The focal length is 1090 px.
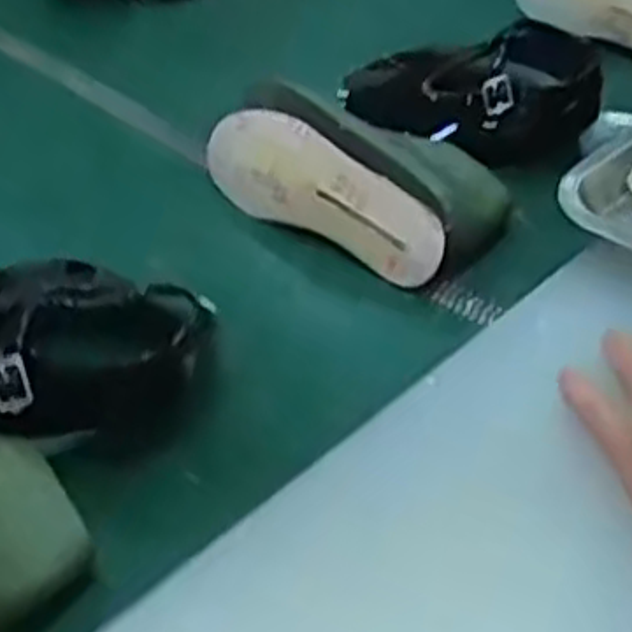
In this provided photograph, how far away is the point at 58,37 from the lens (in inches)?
38.73

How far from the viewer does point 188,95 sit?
3.369 feet

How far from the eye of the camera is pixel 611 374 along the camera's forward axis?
19.03 inches

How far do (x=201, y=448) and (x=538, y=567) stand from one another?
17.6 centimetres

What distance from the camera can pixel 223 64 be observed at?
1.00 metres

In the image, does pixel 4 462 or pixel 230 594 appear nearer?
pixel 230 594

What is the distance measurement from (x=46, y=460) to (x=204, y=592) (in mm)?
117

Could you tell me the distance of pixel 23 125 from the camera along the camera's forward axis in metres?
0.80

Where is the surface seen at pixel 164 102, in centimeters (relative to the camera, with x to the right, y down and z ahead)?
(-14.3, -20.2, 102.7)

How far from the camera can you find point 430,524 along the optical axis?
1.600 ft

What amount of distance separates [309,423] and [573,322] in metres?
0.15

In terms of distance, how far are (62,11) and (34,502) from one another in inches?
24.15

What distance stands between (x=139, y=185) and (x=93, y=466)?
26.4 centimetres

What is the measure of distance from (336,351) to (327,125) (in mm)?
148

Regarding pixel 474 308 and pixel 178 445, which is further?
pixel 474 308

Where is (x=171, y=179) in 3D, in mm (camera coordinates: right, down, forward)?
(-98, -93, 743)

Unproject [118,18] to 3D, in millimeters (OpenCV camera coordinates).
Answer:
(-178, -268, 978)

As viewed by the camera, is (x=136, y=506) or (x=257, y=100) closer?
(x=136, y=506)

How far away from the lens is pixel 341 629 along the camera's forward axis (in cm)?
45.5

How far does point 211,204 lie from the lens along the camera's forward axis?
0.72 metres

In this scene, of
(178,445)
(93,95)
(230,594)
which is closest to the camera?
(230,594)

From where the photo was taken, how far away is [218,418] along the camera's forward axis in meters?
0.57

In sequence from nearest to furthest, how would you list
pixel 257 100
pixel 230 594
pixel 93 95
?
pixel 230 594 → pixel 257 100 → pixel 93 95
